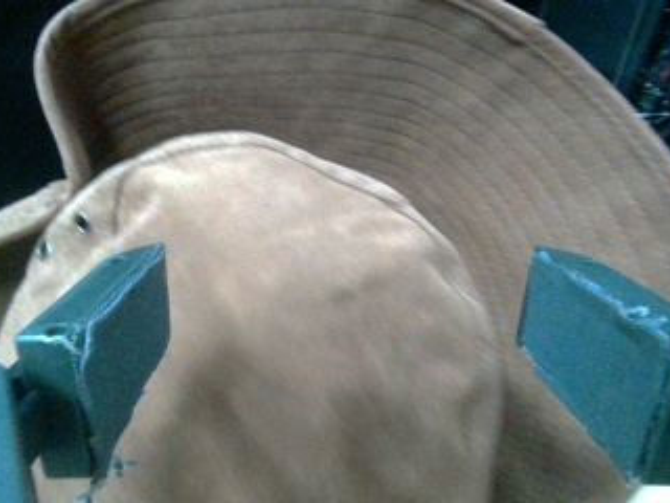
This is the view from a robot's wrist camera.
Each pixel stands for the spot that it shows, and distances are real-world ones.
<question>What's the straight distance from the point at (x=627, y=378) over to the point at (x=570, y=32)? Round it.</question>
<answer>About 55 inches.</answer>
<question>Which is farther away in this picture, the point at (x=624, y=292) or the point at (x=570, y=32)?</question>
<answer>The point at (x=570, y=32).</answer>
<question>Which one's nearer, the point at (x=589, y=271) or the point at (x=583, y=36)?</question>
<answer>The point at (x=589, y=271).</answer>
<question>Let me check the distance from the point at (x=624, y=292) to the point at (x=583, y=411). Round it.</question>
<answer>About 1 inch.</answer>
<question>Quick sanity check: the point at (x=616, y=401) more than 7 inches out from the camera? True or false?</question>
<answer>False.</answer>
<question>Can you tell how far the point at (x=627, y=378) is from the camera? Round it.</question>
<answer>About 3 inches.</answer>
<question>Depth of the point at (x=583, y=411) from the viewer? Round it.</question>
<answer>About 3 inches.</answer>
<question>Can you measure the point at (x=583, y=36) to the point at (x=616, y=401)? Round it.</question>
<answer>About 55 inches.</answer>
